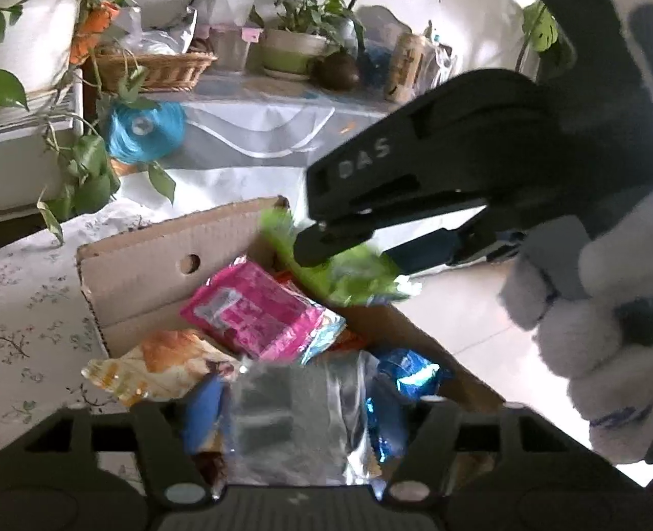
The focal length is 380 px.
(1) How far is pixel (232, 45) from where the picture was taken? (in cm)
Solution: 64.7 cm
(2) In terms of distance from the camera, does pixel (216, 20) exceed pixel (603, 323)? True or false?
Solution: True
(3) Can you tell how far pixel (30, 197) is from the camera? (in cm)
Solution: 50.8 cm
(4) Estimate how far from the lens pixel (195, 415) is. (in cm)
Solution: 9.9 cm
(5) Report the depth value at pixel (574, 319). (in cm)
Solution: 9.1 cm
